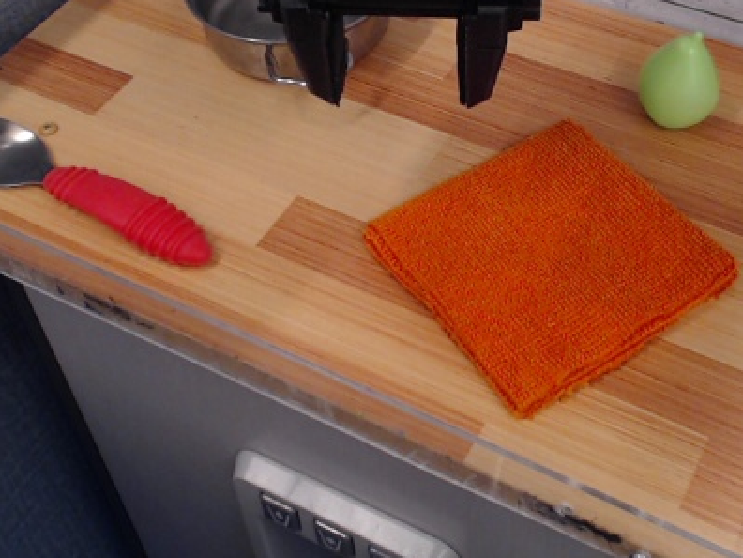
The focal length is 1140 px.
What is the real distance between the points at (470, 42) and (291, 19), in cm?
6.2
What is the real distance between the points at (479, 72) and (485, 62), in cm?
0.5
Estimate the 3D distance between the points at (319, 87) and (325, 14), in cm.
3.5
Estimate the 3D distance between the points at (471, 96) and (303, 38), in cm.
6.5
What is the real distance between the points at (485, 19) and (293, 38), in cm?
6.8
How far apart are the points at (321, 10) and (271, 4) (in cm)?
2.2
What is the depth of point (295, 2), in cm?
38.8
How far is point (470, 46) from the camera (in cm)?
39.6
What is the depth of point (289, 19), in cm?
39.3
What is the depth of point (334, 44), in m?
0.422
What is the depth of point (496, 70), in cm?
40.7
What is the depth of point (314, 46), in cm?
40.1
